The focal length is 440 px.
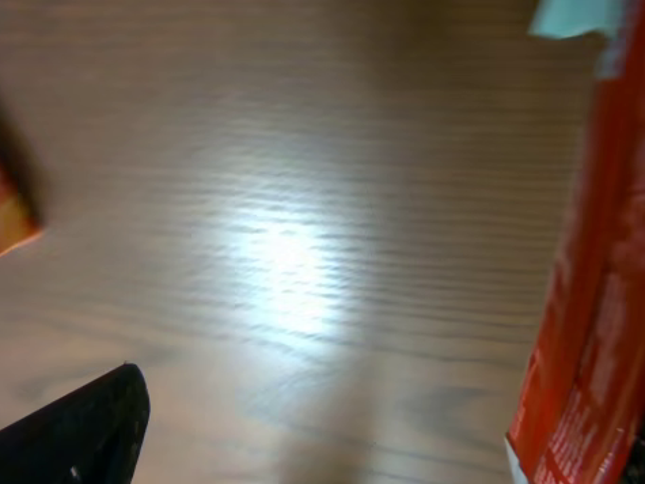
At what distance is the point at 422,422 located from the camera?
0.233 metres

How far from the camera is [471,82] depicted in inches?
6.22

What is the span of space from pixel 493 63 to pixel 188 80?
0.117 m

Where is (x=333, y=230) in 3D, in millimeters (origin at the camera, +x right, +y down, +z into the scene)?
(5, -5, 194)

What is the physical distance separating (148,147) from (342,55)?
91mm

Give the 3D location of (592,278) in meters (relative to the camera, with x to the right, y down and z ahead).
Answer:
(0.049, 0.007, 0.075)

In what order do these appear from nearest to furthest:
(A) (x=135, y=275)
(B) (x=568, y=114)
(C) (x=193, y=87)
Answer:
1. (B) (x=568, y=114)
2. (C) (x=193, y=87)
3. (A) (x=135, y=275)

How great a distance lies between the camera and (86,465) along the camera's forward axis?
7.5 centimetres

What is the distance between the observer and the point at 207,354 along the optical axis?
23.8 cm

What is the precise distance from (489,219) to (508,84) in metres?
0.054

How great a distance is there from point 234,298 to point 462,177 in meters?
0.122

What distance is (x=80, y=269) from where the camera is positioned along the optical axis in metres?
0.228

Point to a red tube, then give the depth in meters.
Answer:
[637,230], 0.069 meters

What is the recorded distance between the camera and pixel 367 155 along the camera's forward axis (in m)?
0.177

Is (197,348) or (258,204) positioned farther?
(197,348)

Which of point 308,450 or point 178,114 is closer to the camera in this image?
point 178,114

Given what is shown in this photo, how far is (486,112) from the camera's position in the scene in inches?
6.35

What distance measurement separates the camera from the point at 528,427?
88mm
